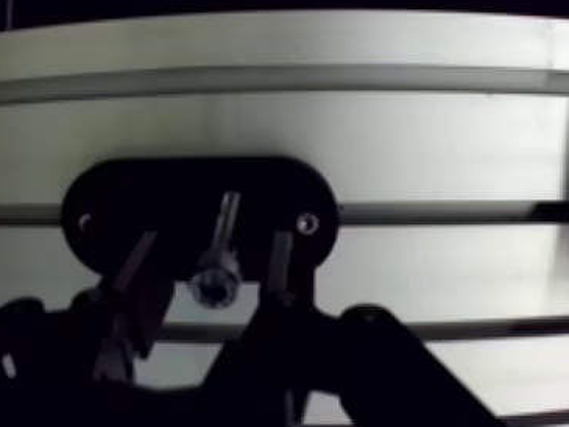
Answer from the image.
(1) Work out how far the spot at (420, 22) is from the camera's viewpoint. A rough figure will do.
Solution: 20 centimeters
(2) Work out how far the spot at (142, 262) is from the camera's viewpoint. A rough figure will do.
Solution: 16 centimeters
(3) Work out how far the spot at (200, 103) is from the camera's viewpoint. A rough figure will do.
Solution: 21 centimeters
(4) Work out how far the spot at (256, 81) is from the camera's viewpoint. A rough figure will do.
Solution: 21 centimeters
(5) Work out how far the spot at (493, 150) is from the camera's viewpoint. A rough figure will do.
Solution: 21 centimeters
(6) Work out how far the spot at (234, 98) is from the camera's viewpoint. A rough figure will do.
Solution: 21 centimeters
